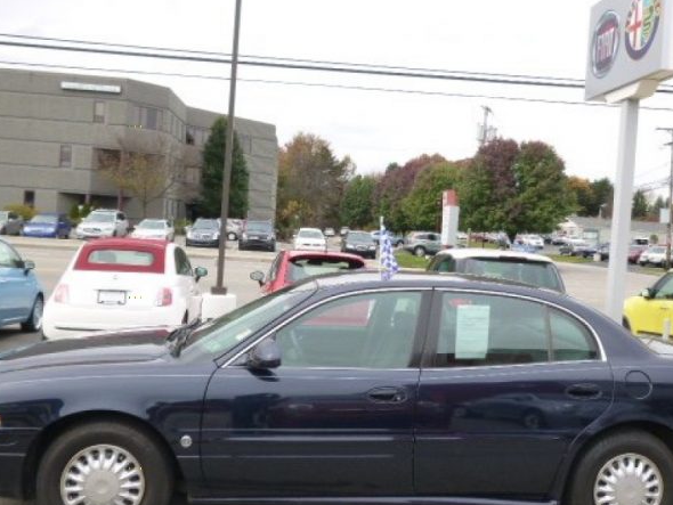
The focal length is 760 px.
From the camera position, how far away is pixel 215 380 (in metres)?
4.16

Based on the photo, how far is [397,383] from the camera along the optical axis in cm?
420

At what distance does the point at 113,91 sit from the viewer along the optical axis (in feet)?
190

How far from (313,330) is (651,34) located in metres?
10.1

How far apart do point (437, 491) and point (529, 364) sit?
2.94 feet

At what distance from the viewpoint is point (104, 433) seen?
408cm

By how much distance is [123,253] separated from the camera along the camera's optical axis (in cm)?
954

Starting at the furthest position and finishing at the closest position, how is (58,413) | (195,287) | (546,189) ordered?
(546,189) > (195,287) > (58,413)

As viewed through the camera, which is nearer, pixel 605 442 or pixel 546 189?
pixel 605 442

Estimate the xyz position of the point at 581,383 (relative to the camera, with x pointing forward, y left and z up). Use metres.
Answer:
(4.30, -1.39, -0.75)

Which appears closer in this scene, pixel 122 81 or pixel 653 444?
pixel 653 444

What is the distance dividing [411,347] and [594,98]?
39.1ft

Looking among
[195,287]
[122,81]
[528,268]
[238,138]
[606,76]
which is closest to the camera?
[528,268]

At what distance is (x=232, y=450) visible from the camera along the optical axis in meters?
4.11

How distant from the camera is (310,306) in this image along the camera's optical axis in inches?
173

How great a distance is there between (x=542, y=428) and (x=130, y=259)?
651 centimetres

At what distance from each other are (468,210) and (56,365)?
42.1 meters

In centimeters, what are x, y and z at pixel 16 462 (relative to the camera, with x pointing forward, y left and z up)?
(410, 170, -111)

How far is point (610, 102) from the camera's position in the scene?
14245 mm

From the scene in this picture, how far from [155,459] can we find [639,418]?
2.71m

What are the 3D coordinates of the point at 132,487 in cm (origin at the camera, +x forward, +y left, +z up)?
(412, 109, -126)

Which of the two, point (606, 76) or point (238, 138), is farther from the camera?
point (238, 138)

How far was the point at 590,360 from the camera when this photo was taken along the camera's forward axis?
14.4 feet
